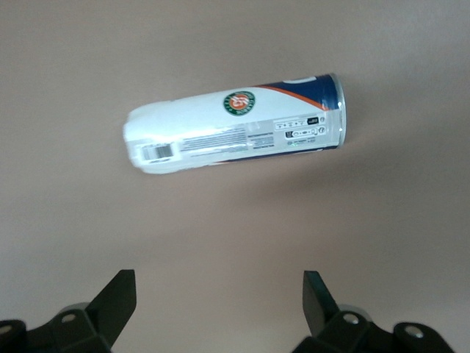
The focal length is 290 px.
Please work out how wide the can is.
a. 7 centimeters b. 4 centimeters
a.
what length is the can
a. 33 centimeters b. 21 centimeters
b.
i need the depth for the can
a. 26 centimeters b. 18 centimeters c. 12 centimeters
a.
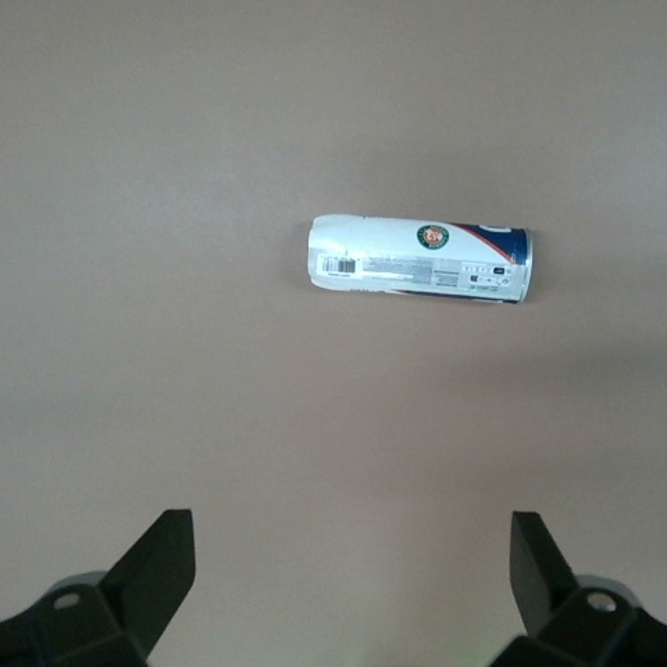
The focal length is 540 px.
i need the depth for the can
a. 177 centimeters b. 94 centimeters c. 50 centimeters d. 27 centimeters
c.
